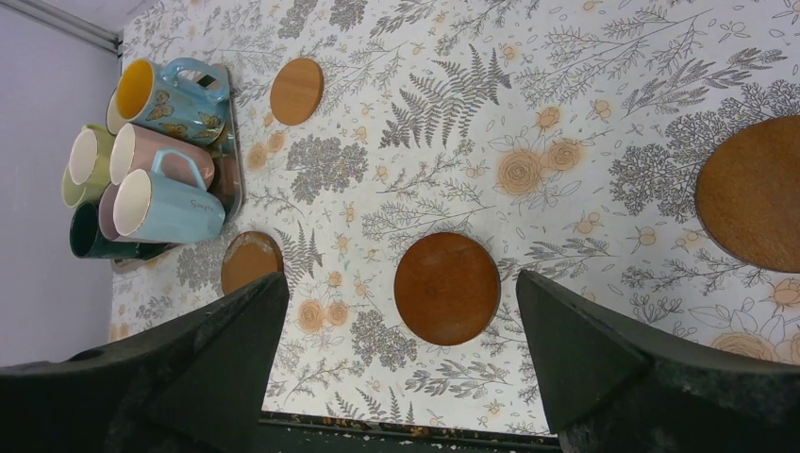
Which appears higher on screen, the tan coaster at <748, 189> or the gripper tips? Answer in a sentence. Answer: The tan coaster at <748, 189> is higher in the shot.
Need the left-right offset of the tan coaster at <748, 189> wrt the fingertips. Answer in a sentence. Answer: Measured left/right from the fingertips, the tan coaster at <748, 189> sits 0.249 m to the right.
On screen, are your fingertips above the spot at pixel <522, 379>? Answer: Yes.
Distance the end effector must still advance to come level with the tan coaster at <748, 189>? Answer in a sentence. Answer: Moving straight along its axis, the tool tip reaches the level of the tan coaster at <748, 189> after 0.128 m.
